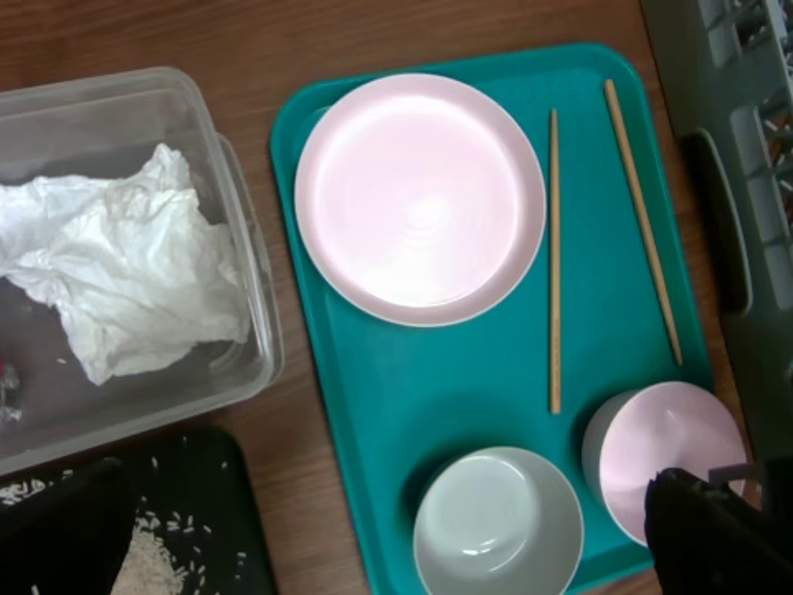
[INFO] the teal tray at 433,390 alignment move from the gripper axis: right by 3.1 centimetres, down by 16.8 centimetres
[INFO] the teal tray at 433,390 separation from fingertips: 31.3 centimetres
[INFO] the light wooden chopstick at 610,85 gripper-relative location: right by 18.0 centimetres, up by 3.7 centimetres, forward by 40.5 centimetres
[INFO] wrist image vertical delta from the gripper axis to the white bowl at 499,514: down by 24.9 centimetres
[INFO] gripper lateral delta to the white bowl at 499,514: right by 8.0 centimetres
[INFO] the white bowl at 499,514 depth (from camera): 40.1 centimetres
